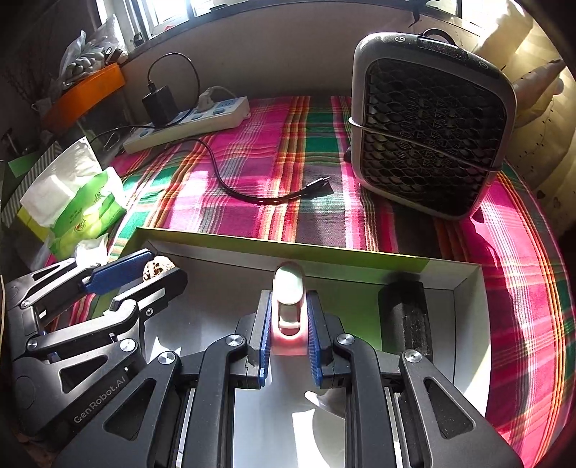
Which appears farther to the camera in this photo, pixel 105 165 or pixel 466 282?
pixel 105 165

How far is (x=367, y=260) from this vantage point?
0.111m

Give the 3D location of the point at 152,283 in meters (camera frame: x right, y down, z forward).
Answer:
(-0.074, 0.023, 0.106)

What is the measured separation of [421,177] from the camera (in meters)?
0.127

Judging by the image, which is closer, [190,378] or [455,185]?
[190,378]

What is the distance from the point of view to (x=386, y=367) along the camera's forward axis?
0.064 metres

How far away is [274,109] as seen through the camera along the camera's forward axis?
307 millimetres

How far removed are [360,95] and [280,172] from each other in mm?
111

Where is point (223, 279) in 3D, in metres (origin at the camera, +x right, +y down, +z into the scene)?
(-0.043, 0.026, 0.147)

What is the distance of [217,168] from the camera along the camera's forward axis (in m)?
0.225

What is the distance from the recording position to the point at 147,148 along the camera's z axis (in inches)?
12.47

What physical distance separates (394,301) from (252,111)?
346 millimetres

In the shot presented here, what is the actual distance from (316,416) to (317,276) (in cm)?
8.5

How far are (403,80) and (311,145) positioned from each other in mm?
147

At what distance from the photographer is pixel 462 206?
0.121 metres

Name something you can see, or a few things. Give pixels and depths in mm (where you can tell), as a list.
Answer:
- grey heater (428,126): 100 mm
- black block (405,317): 97 mm
- shallow box (317,254): 116 mm
- pink clip (288,306): 106 mm
- loose black cable (241,195)

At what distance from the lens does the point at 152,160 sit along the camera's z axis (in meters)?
0.282

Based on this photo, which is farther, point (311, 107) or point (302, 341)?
point (311, 107)
